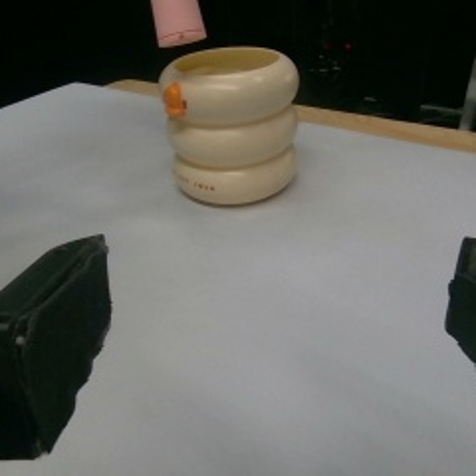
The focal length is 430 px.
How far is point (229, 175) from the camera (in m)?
0.315
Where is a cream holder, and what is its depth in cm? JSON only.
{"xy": [229, 86], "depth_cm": 28.0}
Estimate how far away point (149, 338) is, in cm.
23.3
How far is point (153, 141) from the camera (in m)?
0.453
